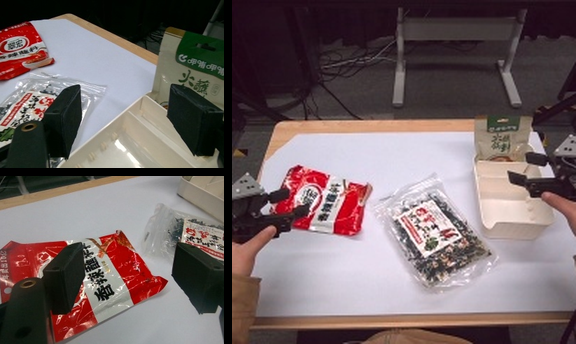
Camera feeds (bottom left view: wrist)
From the look of it, pixel (222, 273) is 7.0 centimeters from the camera.
In camera coordinates, the packet near (111, 281) has a depth of 23.5 centimeters.
From the camera's viewpoint, the farther of pixel (56, 228) and pixel (143, 277) is pixel (56, 228).
Seen from the camera, pixel (48, 267) lies at a depth of 7.7 centimeters.
The camera sees pixel (126, 337) at a depth of 19.7 centimeters.
The distance separating pixel (48, 267) and pixel (27, 190) is roughly 180.8 centimeters.
The image puts pixel (27, 190) at a depth of 154.2 centimeters.
Measured in 3D, the distance from pixel (196, 266) to the packet near (111, 281) is 16.4 centimeters.
